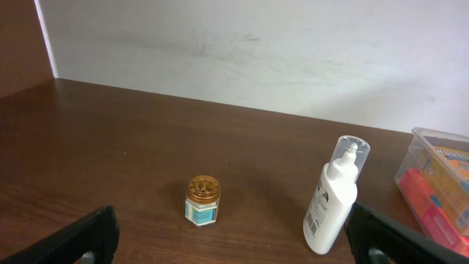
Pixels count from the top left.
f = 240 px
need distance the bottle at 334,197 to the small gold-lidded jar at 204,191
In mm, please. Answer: 140 mm or so.
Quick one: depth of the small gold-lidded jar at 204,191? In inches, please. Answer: That's 10.9 in.
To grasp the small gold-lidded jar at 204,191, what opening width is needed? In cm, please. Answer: Just about 3.7 cm.
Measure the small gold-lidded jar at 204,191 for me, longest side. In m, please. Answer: Around 0.060 m, longest side.
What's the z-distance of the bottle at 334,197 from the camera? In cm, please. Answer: Close to 23.1 cm.
